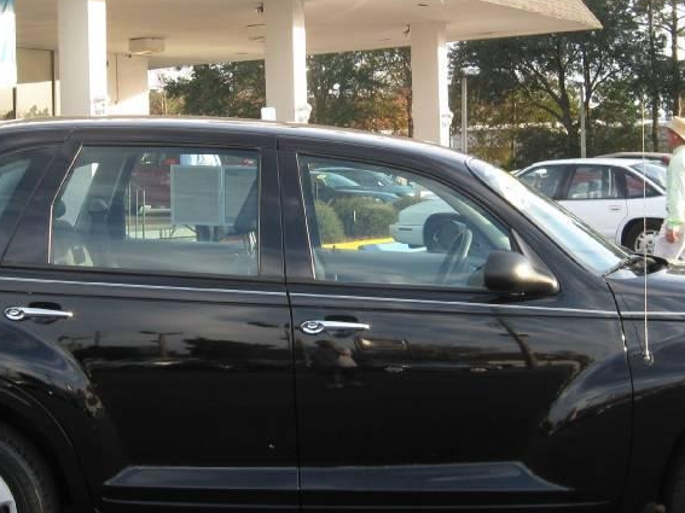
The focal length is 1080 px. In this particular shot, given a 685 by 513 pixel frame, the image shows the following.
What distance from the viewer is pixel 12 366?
12.6ft

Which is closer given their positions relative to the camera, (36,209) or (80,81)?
(36,209)

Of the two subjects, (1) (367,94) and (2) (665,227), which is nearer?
(2) (665,227)

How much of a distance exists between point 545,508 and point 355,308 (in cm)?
98

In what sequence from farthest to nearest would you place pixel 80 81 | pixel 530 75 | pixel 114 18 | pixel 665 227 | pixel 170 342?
pixel 530 75 → pixel 114 18 → pixel 80 81 → pixel 665 227 → pixel 170 342

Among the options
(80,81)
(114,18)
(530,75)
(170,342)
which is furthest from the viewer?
(530,75)

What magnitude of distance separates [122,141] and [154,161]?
147 mm

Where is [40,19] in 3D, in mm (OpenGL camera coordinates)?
(-6467, 5061, -22796)

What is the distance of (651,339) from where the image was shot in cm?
394

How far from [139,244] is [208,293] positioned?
346 mm

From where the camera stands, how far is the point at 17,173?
4115 millimetres

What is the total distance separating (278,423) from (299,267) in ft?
1.84

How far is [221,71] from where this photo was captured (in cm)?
5772

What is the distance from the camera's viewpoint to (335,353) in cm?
387

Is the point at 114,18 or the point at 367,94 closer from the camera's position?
the point at 114,18

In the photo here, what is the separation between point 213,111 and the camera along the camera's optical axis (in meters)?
56.0

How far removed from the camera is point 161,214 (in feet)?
13.5

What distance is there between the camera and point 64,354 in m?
3.87

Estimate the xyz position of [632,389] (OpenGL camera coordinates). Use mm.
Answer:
(1027, -468, -3887)

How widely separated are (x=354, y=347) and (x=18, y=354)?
1192 millimetres

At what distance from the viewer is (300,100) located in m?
20.8

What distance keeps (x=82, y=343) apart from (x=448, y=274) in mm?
1349

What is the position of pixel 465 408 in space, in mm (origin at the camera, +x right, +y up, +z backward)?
(436, -537, -3888)
